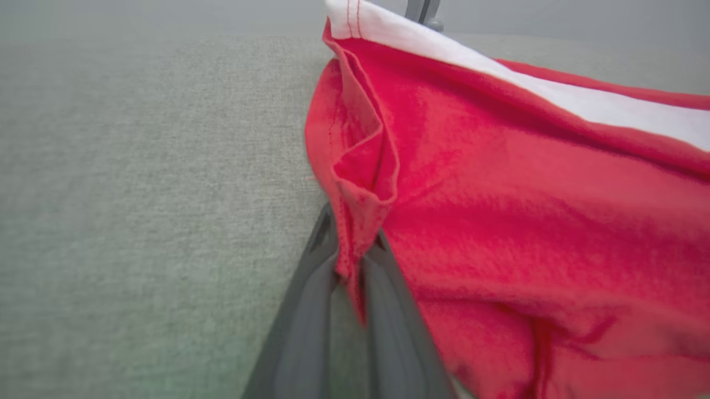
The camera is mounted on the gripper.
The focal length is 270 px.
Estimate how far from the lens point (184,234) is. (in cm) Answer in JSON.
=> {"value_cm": 9.9}
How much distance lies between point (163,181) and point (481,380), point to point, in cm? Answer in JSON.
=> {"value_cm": 13.5}
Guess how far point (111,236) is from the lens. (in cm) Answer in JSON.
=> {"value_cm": 9.6}
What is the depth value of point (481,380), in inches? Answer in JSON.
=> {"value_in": 3.1}
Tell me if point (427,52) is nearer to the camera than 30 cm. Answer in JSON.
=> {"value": true}
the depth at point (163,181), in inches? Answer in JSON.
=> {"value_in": 4.4}
